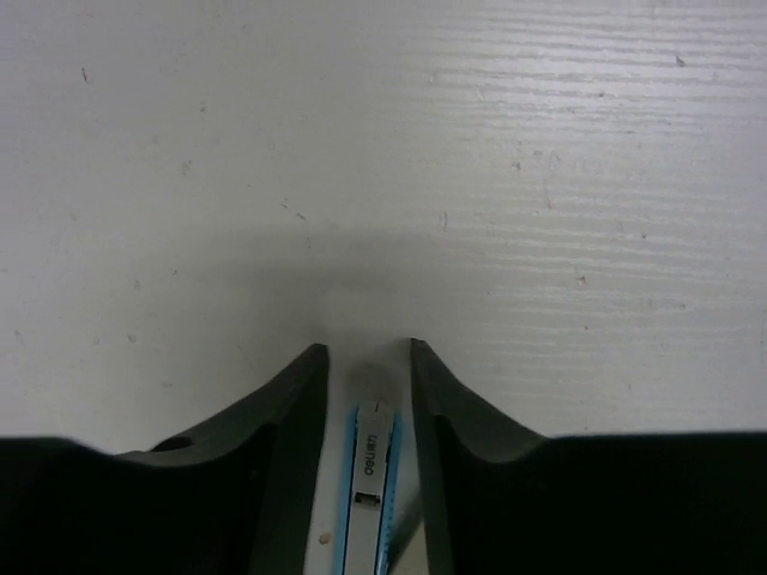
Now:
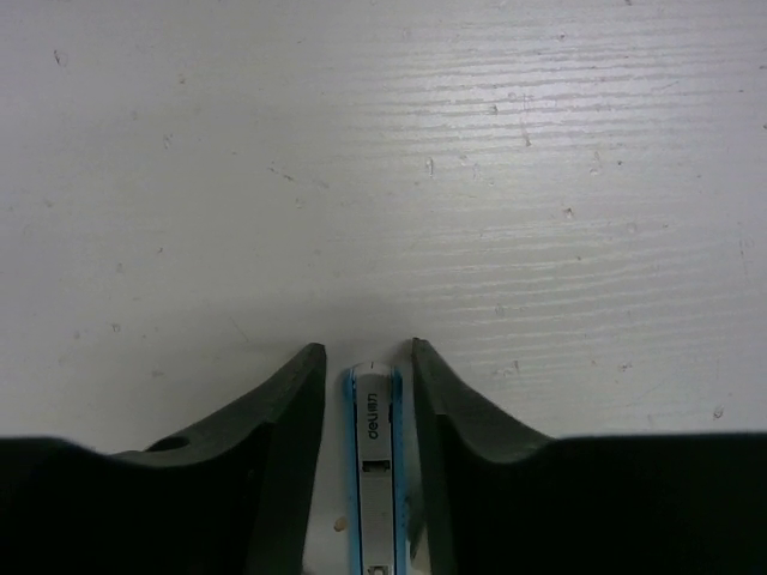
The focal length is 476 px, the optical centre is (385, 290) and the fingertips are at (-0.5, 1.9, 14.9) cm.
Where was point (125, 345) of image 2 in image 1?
[139, 356]
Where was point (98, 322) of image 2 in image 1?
[116, 332]
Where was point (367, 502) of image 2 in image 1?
[355, 531]
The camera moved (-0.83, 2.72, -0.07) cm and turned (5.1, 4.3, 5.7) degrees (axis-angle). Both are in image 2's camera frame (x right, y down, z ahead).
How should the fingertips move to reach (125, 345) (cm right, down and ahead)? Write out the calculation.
In image 1: (139, 356)
Lens distortion: small
Without the rotation = (139, 356) rotated by (-5.1, -4.3, -5.7) degrees = (97, 431)
Parallax in y = 431 - 345 = 86 px
Pixels from centre = 431 - 290 = 141 px
Depth = (focal length * move down - pixels from centre * move ahead) / parallax = (476 * 2.72 - 141 * (-0.07)) / 86 = (1294.72 - (-9.87)) / 86 = 1304.59 / 86 = 15.2 cm
Right of the camera ≈ -8.5 cm
Down from the camera ≈ 1.8 cm
Offset = (right, down, depth) - fingertips = (-8.5, 1.8, 15.2) - (-0.5, 1.9, 14.9) = (-8.0, -0.1, 0.3) cm
Between the fingers? no
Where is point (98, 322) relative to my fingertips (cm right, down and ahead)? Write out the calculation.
In image 1: (116, 332)
Lens distortion: small
Without the rotation = (116, 332) rotated by (-5.1, -4.3, -5.7) degrees = (70, 408)
Parallax in y = 408 - 322 = 86 px
Pixels from centre = 408 - 290 = 118 px
Depth = (focal length * move down - pixels from centre * move ahead) / parallax = (476 * 2.72 - 118 * (-0.07)) / 86 = (1294.72 - (-8.26)) / 86 = 1302.98 / 86 = 15.2 cm
Right of the camera = (x - centre x) * depth / focal length = (98 - 385) * 15.2 / 476 = -9.2 cm
Down from the camera = (y - centre y) * depth / focal length = (322 - 290) * 15.2 / 476 = 1.0 cm
Offset = (right, down, depth) - fingertips = (-9.2, 1.0, 15.2) - (-0.5, 1.9, 14.9) = (-8.7, -0.9, 0.3) cm
Between the fingers? no
